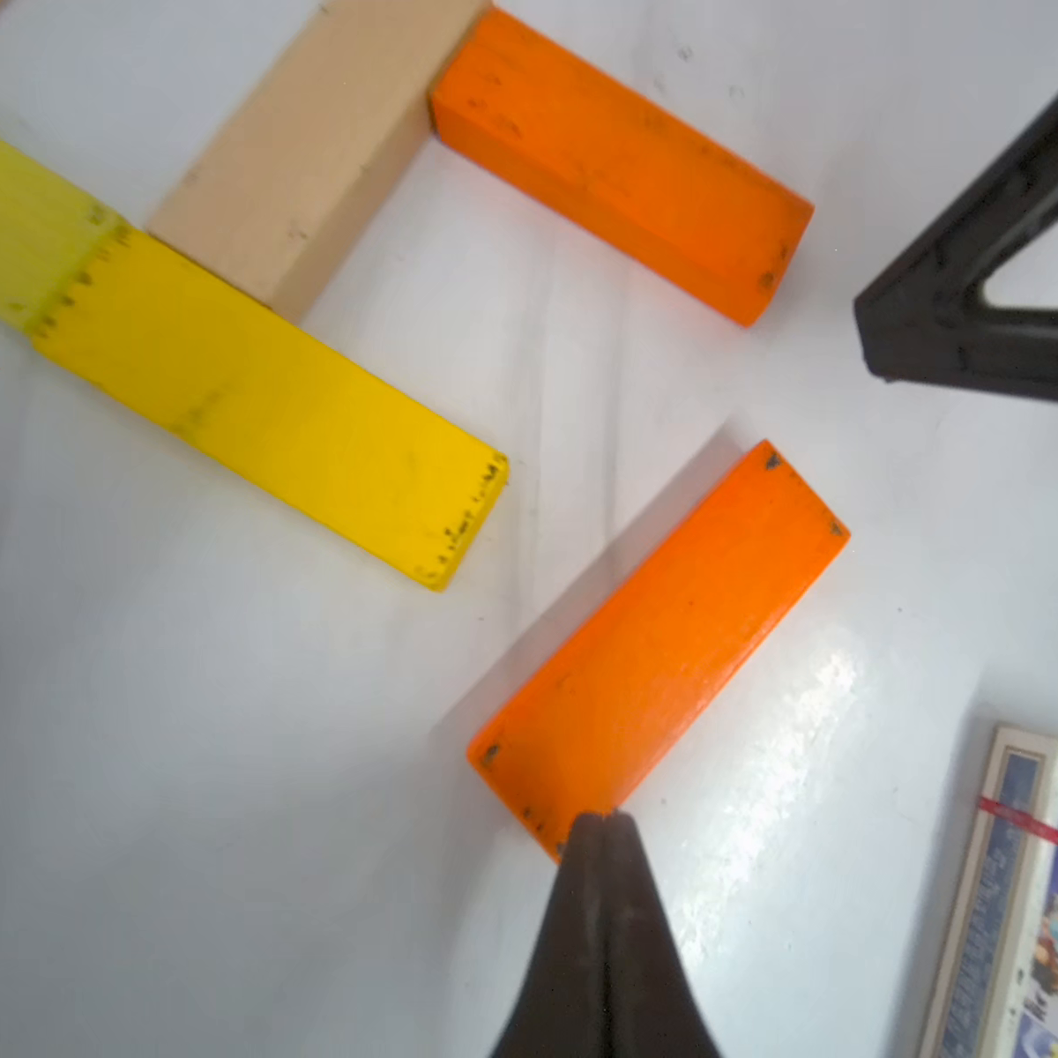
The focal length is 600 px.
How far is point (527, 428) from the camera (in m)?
0.138
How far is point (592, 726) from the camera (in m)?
0.116
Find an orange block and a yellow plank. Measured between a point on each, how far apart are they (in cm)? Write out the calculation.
Orange block: at (532, 112), depth ~ 13.4 cm
Yellow plank: at (155, 328), depth ~ 11.5 cm
Gap across the image ~ 8.7 cm
Depth gap = 13.4 - 11.5 = 1.9 cm
Distance = sqrt(gap across the image**2 + depth gap**2) = sqrt(8.7**2 + 1.9**2) = 8.9 cm
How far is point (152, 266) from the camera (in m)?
0.117
